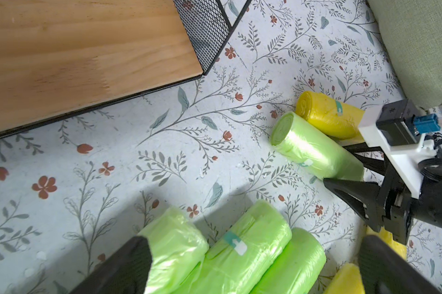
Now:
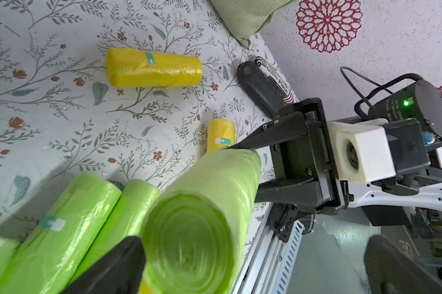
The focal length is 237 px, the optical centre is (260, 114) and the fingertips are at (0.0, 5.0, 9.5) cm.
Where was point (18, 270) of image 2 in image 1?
[205, 279]
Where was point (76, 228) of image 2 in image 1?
[253, 260]
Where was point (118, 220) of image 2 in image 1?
[282, 270]
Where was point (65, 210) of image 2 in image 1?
[248, 235]
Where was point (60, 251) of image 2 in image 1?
[237, 278]
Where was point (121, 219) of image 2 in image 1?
[286, 270]
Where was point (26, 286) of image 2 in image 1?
out of view
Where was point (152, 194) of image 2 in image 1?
[318, 255]
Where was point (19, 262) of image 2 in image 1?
[207, 271]
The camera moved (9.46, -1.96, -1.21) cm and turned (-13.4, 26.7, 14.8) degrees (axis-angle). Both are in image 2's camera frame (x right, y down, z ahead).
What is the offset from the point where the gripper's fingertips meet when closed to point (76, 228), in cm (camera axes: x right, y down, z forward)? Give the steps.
Match in image 1: (253, 260)
Lens distortion: small
Corrected for the turn = (253, 260) rotated by (13.4, -26.7, -14.8) degrees = (173, 212)
Disparity in x = 173 - 76 = 97 px
Pixels from centre = 173 - 260 = -87 px
Depth = (focal length · move right - pixels from centre · move ahead) / disparity = (237 · 9.46 - (-87) · (-1.21)) / 97 = (2242.02 - 105.27) / 97 = 2136.75 / 97 = 22.0 cm
Right of the camera ≈ -17.1 cm
Down from the camera ≈ 10.0 cm
Offset = (right, down, depth) - fingertips = (-17.1, 10.0, 22.0) - (0.0, 5.0, 9.5) = (-17.1, 5.0, 12.5) cm
Would the fingertips close on that exact spot? no
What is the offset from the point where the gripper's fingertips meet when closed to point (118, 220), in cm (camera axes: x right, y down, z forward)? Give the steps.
Match in image 1: (282, 270)
Lens distortion: small
Corrected for the turn = (282, 270) rotated by (13.4, -26.7, -14.8) degrees = (203, 207)
Disparity in x = 203 - 118 = 85 px
Pixels from centre = 203 - 260 = -57 px
Depth = (focal length · move right - pixels from centre · move ahead) / disparity = (237 · 9.46 - (-57) · (-1.21)) / 85 = (2242.02 - 68.97) / 85 = 2173.05 / 85 = 25.6 cm
Right of the camera ≈ -15.4 cm
Down from the camera ≈ 10.7 cm
Offset = (right, down, depth) - fingertips = (-15.4, 10.7, 25.6) - (0.0, 5.0, 9.5) = (-15.4, 5.7, 16.1) cm
Would the fingertips close on that exact spot? no
